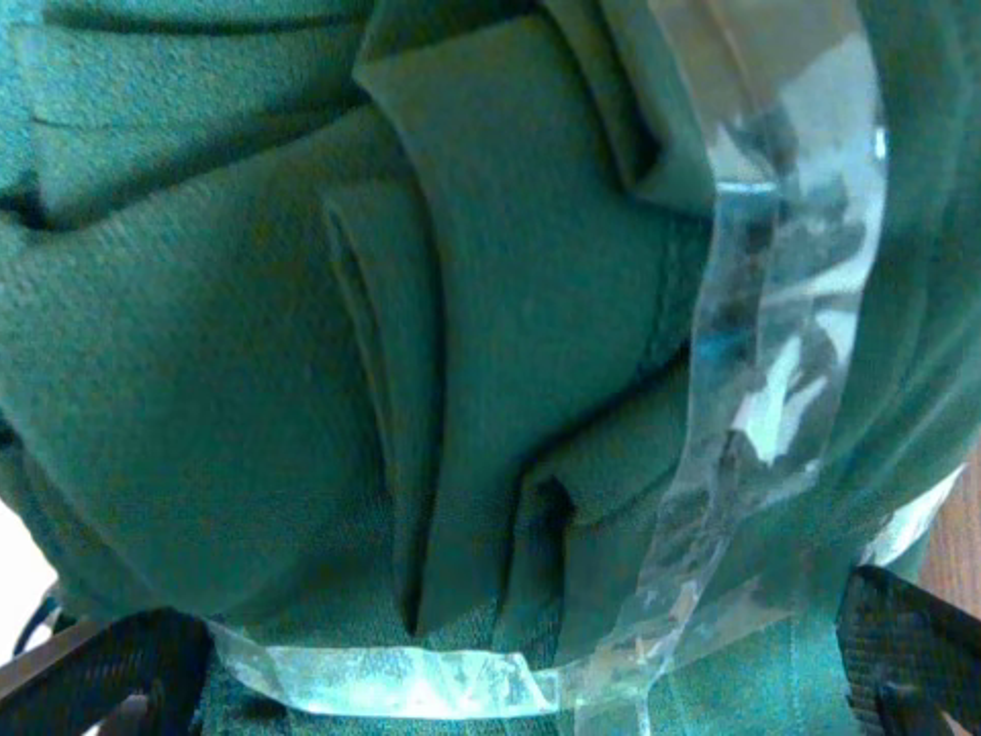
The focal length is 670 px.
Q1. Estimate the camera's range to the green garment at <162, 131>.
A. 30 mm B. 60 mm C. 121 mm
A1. B.

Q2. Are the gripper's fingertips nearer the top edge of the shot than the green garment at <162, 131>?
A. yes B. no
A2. B.

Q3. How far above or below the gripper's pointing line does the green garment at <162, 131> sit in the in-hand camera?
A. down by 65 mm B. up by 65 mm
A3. B.

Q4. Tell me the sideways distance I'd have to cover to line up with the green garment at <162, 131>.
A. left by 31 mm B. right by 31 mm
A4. A.

